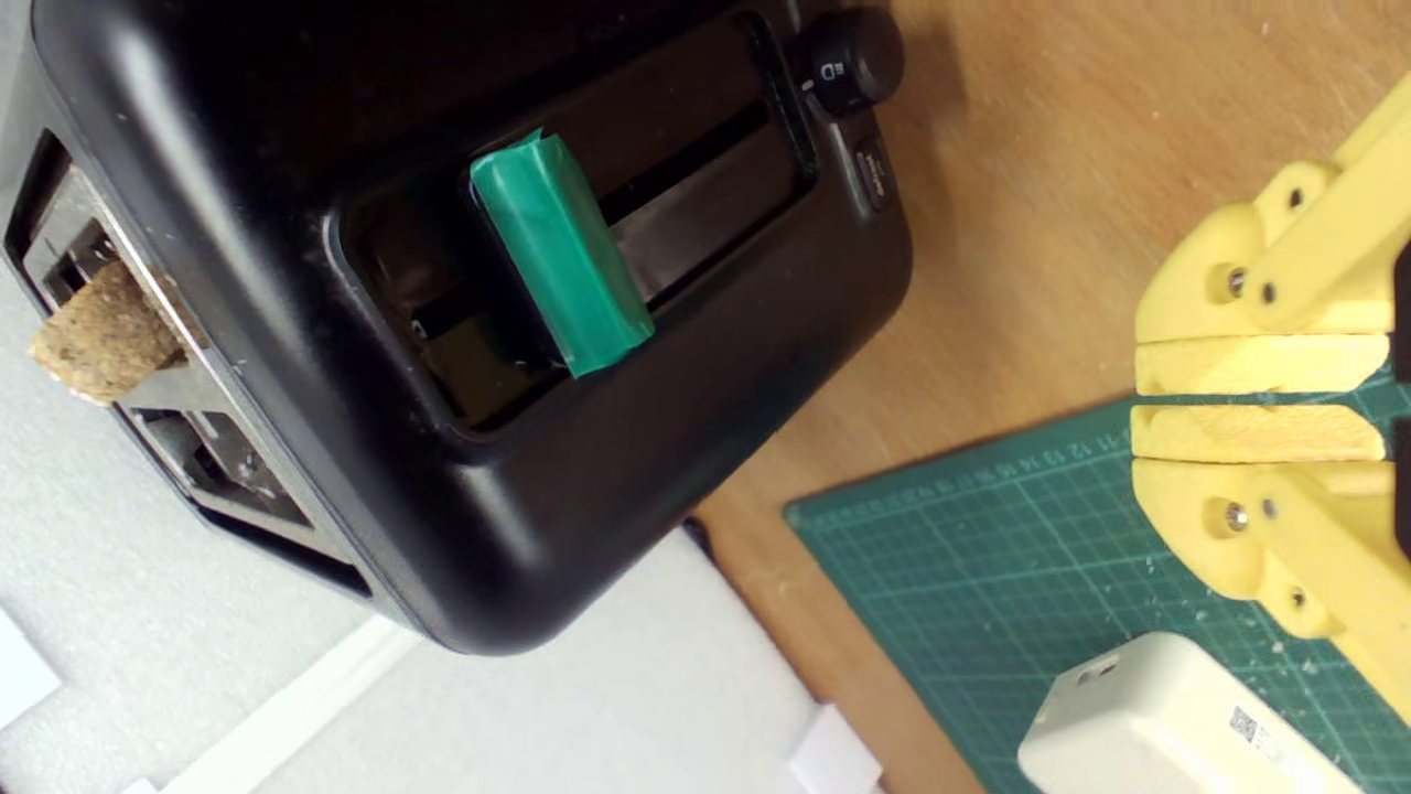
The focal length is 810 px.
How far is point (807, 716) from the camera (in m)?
0.71
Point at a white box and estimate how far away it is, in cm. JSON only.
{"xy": [1169, 721], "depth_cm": 39.9}
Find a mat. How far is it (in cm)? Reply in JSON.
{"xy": [993, 529], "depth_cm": 47.6}
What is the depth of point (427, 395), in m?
0.21
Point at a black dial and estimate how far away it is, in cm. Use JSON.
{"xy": [849, 60], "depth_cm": 30.3}
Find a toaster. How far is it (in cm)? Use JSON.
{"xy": [275, 276], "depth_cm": 19.6}
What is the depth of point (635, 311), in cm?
21.7
